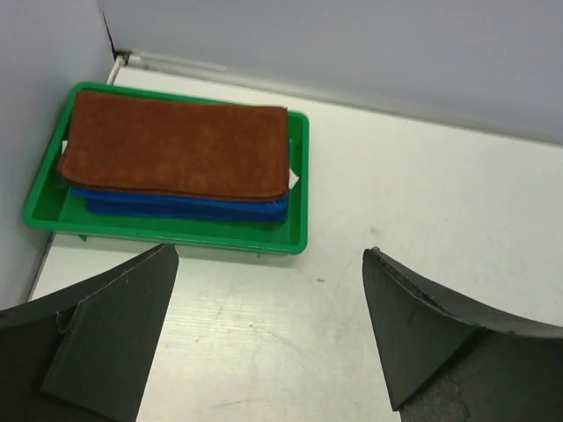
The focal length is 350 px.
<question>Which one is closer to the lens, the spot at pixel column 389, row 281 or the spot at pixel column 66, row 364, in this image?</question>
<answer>Should be the spot at pixel column 66, row 364.</answer>
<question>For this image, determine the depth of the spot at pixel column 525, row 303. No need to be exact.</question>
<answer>Its depth is about 56 centimetres.</answer>
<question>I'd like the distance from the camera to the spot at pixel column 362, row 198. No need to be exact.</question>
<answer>60 centimetres, roughly.</answer>
